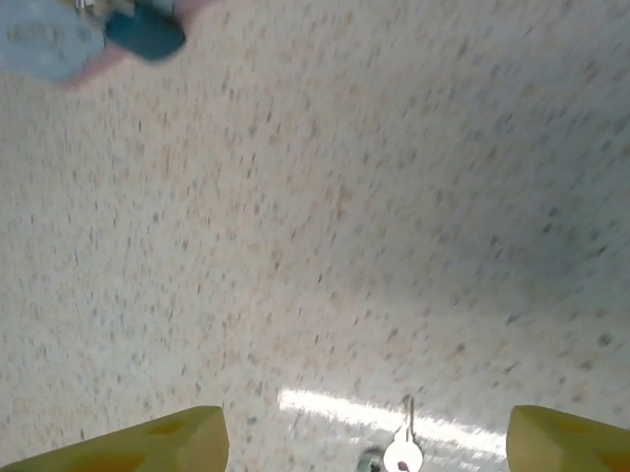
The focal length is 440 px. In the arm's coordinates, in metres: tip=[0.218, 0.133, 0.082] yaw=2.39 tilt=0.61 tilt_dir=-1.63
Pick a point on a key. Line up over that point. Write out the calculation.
Key: pixel (401, 456)
Going straight down, the gripper lands at: (447, 357)
Error right in the image: about -0.018 m
Error up in the image: about -0.039 m
Image right, in the arm's axes = (cos(yaw), sin(yaw)) = (cos(2.39), sin(2.39)) = (-0.731, 0.683)
Image up, in the arm's axes = (-sin(yaw), cos(yaw)) = (-0.683, -0.731)
Move = error right * image right + error up * image up = -0.018 * (-0.731, 0.683) + (-0.039) * (-0.683, -0.731) = (0.040, 0.016) m
Goal = tip + move = (0.218, 0.133) + (0.040, 0.016) = (0.258, 0.149) m
Length of the move = sqrt(0.040^2 + 0.016^2) = 0.043 m
Already lined up (within 0.02 m)? 0.043 >= 0.02, so no
